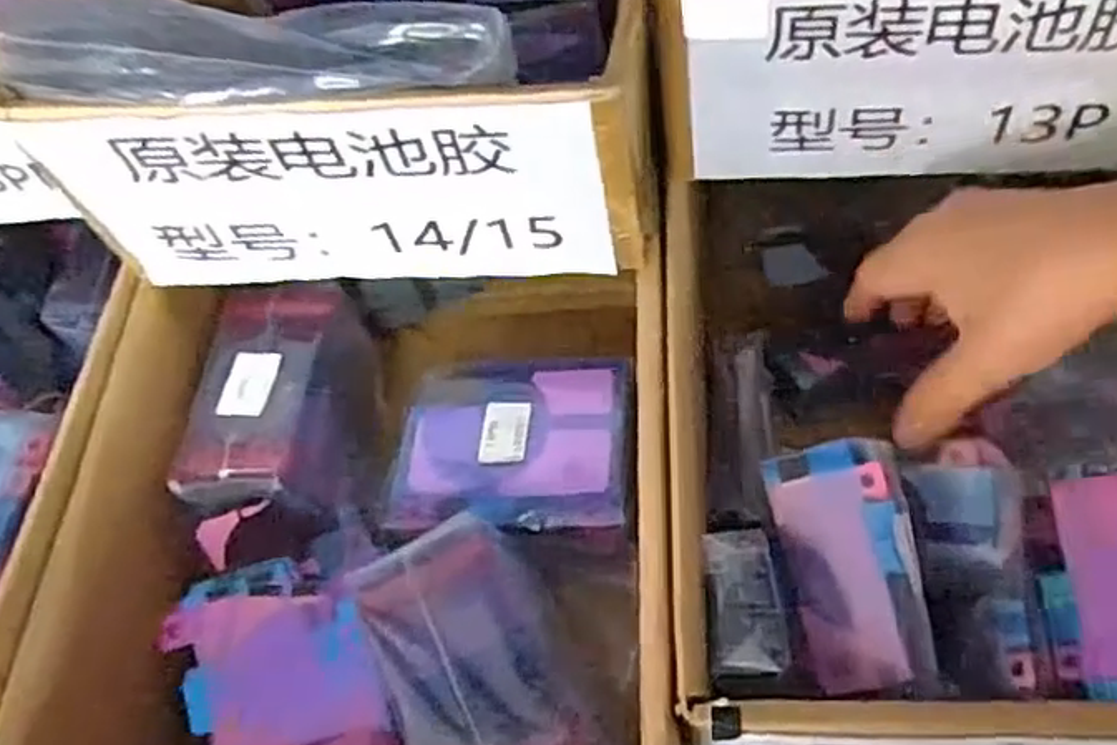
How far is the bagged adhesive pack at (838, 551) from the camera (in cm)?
35.7
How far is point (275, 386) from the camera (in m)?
0.40
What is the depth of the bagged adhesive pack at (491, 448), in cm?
41.9
